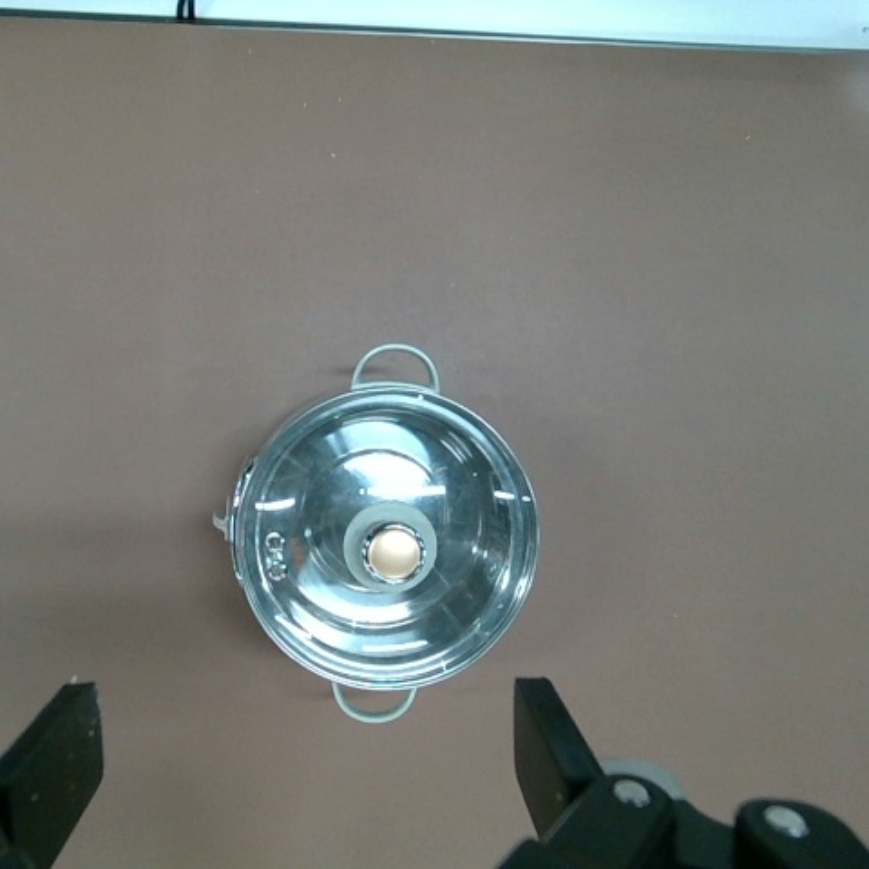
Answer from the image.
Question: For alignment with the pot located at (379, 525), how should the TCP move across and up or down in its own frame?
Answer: 33 millimetres to the right, 45 millimetres down

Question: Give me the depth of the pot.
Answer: about 513 millimetres

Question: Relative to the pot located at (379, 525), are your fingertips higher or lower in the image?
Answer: lower

